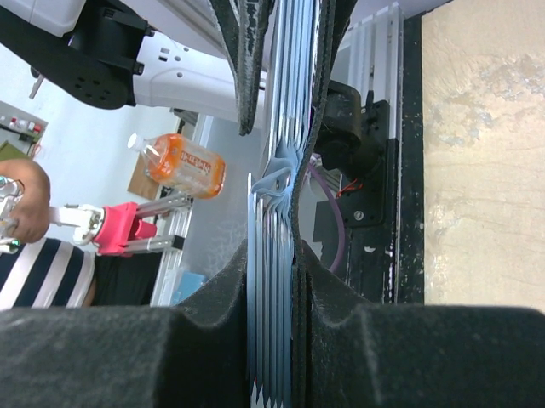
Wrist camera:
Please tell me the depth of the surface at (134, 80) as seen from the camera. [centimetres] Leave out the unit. 33.2
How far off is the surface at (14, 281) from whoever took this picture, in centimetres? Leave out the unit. 90.7
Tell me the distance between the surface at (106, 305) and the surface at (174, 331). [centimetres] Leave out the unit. 115.5
